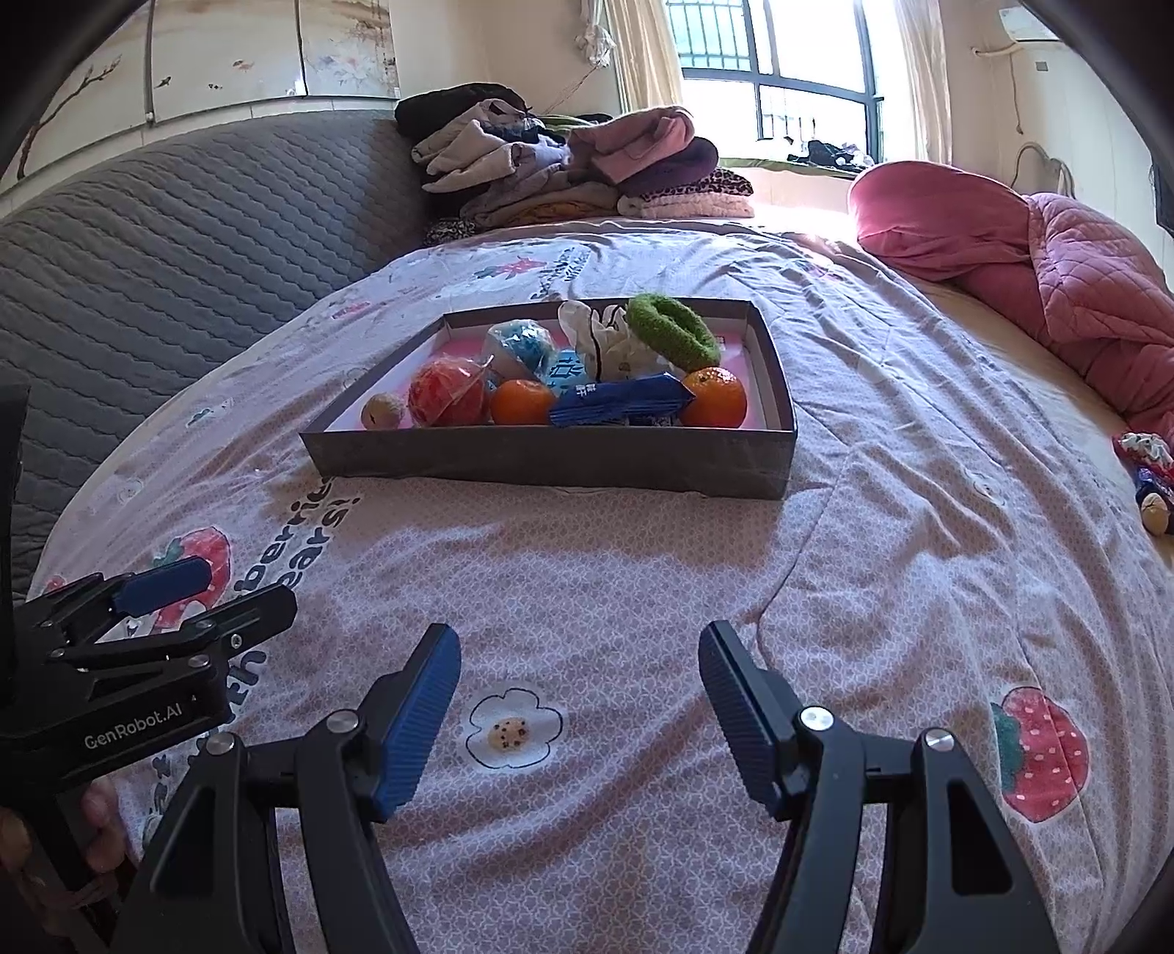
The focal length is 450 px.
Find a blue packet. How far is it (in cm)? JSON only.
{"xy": [658, 395], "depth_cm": 21.1}
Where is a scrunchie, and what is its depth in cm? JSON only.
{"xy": [662, 323], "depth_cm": 24.5}
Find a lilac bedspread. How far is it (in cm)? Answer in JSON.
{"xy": [943, 568], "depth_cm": 15.6}
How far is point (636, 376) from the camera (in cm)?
26.1
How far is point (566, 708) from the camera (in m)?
0.14
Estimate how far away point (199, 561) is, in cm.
16.6
